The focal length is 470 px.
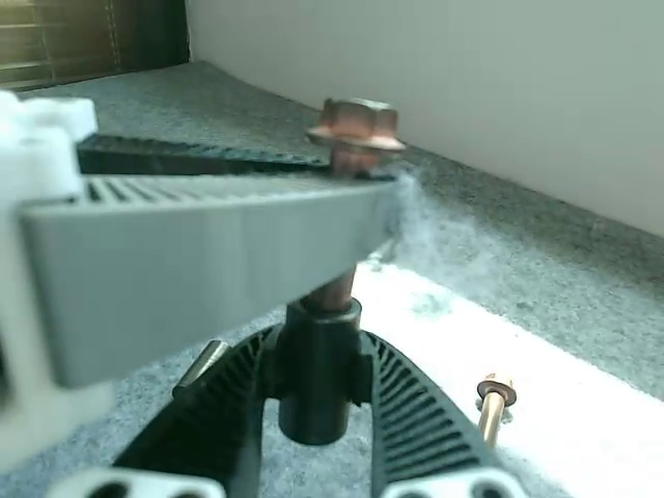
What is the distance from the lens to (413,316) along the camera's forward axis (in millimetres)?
298

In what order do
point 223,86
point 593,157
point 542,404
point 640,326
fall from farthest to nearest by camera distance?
1. point 223,86
2. point 593,157
3. point 640,326
4. point 542,404

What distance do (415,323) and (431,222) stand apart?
4.95 inches

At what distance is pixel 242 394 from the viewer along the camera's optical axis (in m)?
0.097

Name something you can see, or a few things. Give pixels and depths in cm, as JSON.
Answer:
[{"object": "black sleeve", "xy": [316, 377], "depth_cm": 11.2}]

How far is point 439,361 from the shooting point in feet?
0.886

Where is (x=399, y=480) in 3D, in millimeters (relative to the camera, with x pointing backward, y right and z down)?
(-76, 9, 38)

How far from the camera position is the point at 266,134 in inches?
20.42

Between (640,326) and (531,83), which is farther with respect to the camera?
(531,83)

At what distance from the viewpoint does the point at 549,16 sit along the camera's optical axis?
1.272 ft

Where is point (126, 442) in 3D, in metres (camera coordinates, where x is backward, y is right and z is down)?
(-0.216, -0.100, 0.089)

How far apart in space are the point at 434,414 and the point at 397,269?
0.247m

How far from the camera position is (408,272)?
0.336m

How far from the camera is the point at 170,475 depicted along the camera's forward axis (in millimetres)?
75

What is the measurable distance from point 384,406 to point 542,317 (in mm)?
246

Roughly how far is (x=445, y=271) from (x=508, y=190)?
0.522 ft

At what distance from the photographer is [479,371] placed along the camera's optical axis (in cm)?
26.7

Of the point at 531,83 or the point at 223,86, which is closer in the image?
the point at 531,83
